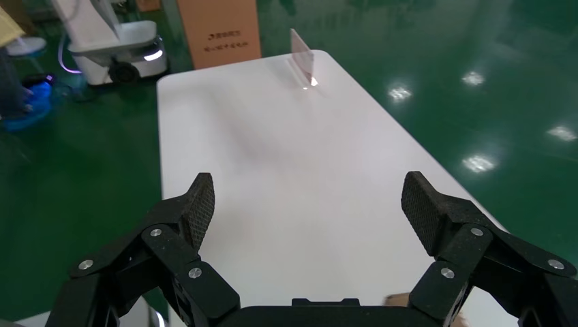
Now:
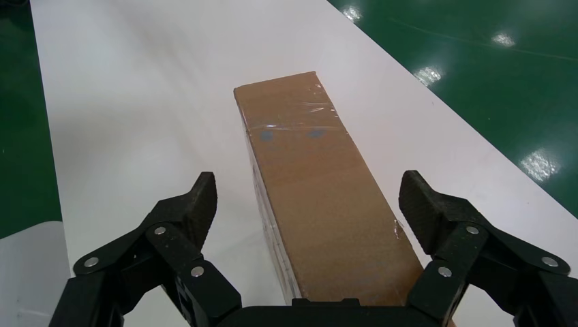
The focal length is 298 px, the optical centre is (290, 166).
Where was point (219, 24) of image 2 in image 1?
[302, 136]
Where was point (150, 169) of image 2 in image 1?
[238, 272]
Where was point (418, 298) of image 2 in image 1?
on the gripper
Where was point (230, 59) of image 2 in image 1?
[312, 172]
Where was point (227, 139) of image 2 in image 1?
[307, 252]
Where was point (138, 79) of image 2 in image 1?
[232, 181]
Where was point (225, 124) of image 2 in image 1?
[306, 237]
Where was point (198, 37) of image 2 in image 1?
[284, 147]
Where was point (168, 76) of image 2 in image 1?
[257, 182]
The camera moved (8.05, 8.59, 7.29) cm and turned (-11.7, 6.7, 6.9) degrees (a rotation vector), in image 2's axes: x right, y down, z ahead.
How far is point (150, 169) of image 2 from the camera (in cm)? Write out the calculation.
In image 1: (238, 272)
Lens distortion: small
Without the rotation = (238, 272) rotated by (11.7, -6.7, -6.9) degrees = (214, 216)
Parallax in x = 214 − 150 = 64 px
Pixels from centre = 214 − 290 = -76 px
Depth = (focal length × move right − pixels from centre × move ahead) ÷ parallax = (298 × 8.05 − (-76) × 7.29) ÷ 64 = (2398.9 − (-554.04)) ÷ 64 = 2952.94 ÷ 64 = 46.1 cm
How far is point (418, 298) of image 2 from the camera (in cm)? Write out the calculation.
In image 1: it moves with the camera, so can't triangulate
Depth ≈ 7.3 cm
